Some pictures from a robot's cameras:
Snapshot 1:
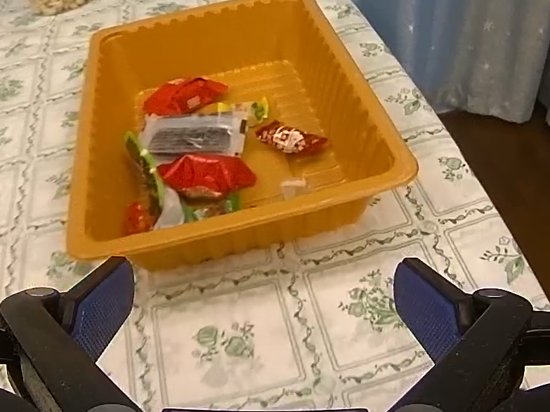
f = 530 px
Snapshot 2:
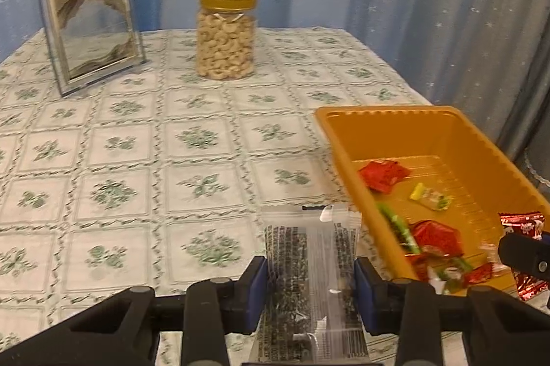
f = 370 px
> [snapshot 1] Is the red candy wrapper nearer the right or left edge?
Left
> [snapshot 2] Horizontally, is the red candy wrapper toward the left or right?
Right
